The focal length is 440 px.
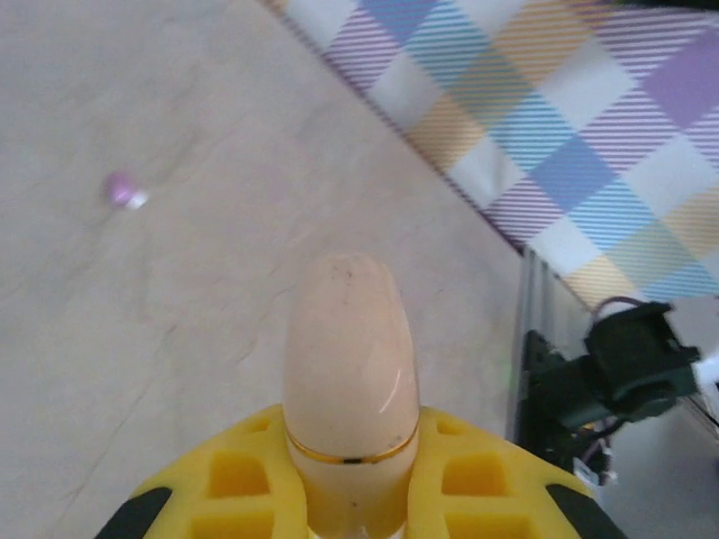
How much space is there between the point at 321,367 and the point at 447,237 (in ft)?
1.70

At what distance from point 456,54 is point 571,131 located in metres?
0.20

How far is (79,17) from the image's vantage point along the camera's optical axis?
0.37m

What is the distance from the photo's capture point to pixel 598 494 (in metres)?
0.45

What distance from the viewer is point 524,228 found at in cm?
71.1

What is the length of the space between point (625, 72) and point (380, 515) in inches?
26.51

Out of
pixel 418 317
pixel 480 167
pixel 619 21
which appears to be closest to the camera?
pixel 418 317

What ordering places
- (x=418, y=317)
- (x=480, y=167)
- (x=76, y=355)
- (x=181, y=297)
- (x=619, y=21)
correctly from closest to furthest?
(x=76, y=355) < (x=181, y=297) < (x=418, y=317) < (x=619, y=21) < (x=480, y=167)

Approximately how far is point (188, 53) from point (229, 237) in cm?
22.8

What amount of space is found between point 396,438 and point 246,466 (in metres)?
0.03

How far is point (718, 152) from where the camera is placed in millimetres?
572

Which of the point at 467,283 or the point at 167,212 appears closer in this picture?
the point at 167,212

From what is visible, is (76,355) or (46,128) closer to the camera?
(76,355)

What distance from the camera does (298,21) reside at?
67.0 centimetres

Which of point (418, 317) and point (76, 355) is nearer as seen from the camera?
point (76, 355)

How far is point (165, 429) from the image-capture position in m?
0.23

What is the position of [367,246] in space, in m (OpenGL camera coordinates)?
(0.015, 0.025, -0.443)

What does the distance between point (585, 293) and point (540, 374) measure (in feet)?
1.05

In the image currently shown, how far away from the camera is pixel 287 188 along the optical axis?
414 millimetres

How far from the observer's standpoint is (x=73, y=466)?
0.658ft

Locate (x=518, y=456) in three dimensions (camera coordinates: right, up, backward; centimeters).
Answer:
(2.6, -2.9, -6.8)

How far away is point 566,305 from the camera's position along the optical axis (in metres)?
0.68

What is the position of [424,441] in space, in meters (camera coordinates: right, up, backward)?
(0.011, -0.028, -0.071)
